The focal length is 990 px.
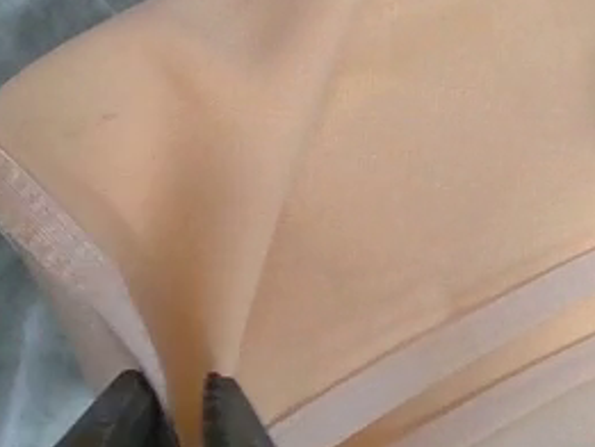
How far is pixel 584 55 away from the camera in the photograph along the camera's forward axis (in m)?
0.211

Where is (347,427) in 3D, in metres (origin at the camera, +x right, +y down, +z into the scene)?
(0.010, 0.041, 0.198)

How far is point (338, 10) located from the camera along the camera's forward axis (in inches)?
6.73

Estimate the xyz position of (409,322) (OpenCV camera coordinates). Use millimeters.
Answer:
(22, 20, 202)

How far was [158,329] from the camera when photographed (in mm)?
153

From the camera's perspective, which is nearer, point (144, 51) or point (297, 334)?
point (144, 51)

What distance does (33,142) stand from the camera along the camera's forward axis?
15.4cm

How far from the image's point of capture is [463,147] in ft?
0.668

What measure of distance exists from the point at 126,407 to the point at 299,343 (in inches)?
2.94

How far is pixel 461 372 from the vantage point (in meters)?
0.207

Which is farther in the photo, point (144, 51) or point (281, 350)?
point (281, 350)

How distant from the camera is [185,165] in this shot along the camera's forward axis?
15.7 cm

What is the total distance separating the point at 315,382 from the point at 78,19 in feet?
0.270

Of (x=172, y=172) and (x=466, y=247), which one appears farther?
(x=466, y=247)

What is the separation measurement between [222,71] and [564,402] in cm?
11.1

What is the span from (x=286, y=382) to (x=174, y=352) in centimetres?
4.4

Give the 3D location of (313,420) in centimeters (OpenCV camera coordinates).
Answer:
(0.3, 3.9, 19.4)

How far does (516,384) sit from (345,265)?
0.160ft

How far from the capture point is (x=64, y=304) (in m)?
0.154

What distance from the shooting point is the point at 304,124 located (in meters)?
0.164

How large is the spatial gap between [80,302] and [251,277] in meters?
0.027
